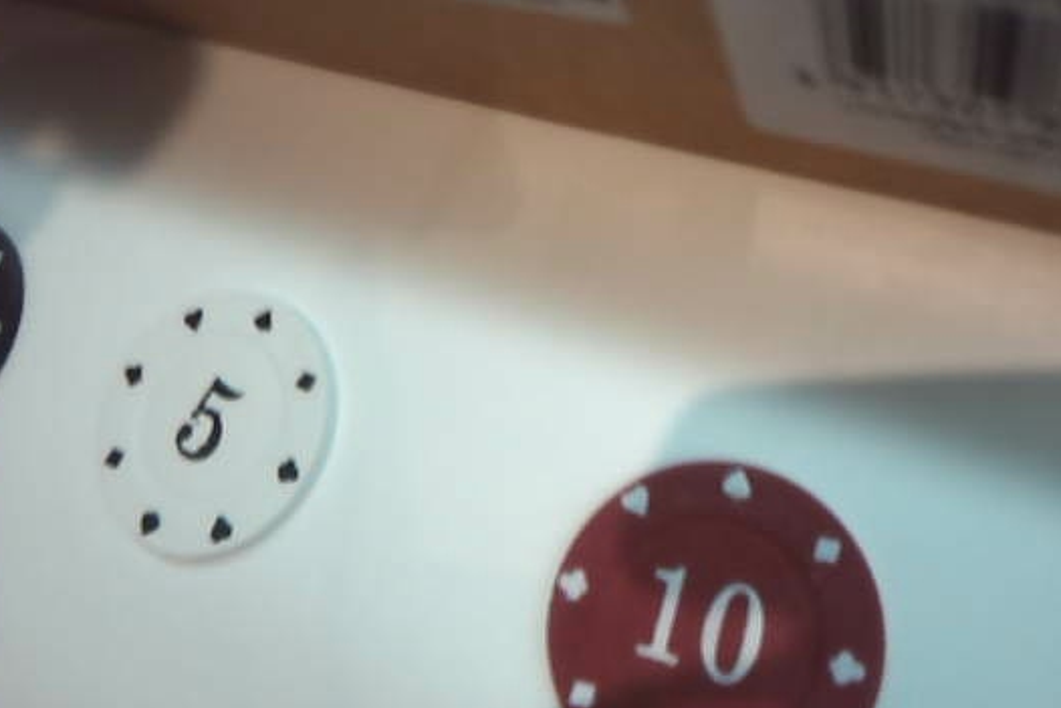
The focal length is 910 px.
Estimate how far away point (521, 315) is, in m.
0.12
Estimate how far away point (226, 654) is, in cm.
12.3
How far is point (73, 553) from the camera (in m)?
0.13
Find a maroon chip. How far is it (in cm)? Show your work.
Position in the image: (719, 634)
Endpoints: (549, 639), (884, 639)
Span in the image = 884 - 549 = 335 px
Actual span ≈ 3.8 cm
Distance from the camera = focal length · actual span / span in the image = 910 · 3.8 / 335 = 10.3 cm
